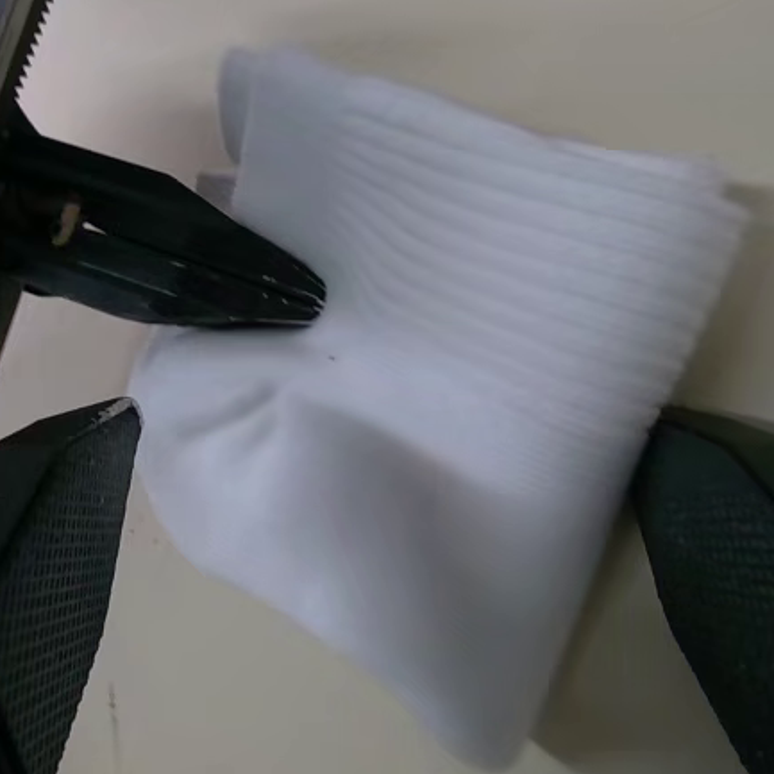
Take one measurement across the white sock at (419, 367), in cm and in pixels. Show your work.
Actual span ≈ 8.3 cm
Edges: (338, 649), (491, 120)
Span in pixels = √((491 - 338)² + (649 - 120)²) = 551 px
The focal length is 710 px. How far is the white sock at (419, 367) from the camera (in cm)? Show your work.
Depth = focal length · actual span / span in pixels = 710 · 8.3 / 551 = 10.7 cm
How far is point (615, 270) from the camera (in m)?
0.09
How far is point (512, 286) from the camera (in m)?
0.10
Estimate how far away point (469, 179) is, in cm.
10.8
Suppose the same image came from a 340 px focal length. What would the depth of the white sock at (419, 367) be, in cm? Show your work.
Depth = focal length · actual span / span in pixels = 340 · 8.3 / 551 = 5.1 cm
